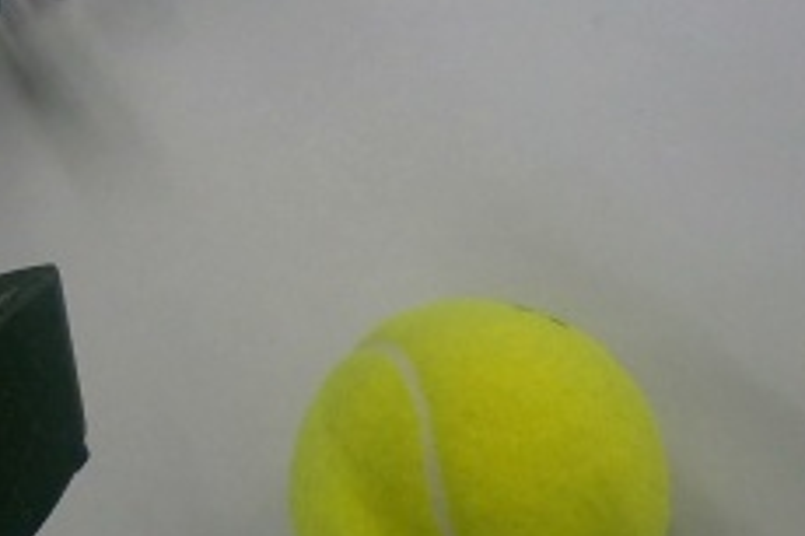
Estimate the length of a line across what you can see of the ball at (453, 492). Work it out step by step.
True size ~ 6.0 cm
Opposite edges: (292, 492), (666, 492)
Apparent size = 666 - 292 = 374 px
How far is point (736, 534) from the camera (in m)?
0.149
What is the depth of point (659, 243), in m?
0.179
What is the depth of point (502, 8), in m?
0.225
